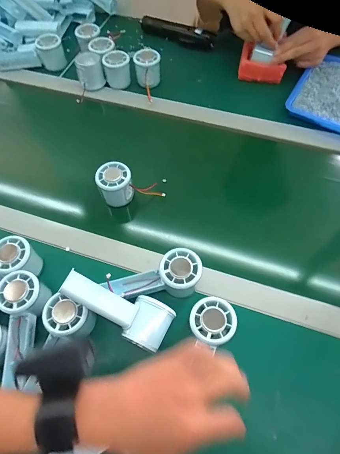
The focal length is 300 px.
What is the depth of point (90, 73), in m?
0.63
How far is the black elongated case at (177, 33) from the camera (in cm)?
74.7
